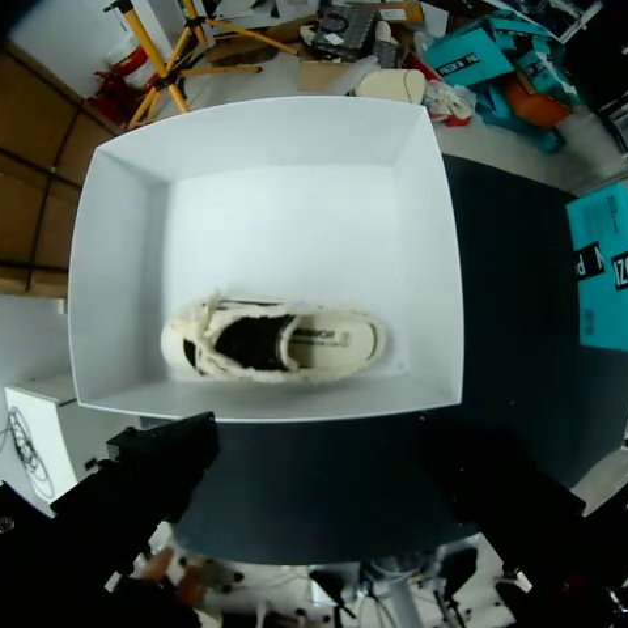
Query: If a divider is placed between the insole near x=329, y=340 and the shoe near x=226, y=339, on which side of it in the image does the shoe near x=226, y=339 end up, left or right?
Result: left
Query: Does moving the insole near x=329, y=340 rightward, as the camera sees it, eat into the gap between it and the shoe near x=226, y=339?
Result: no
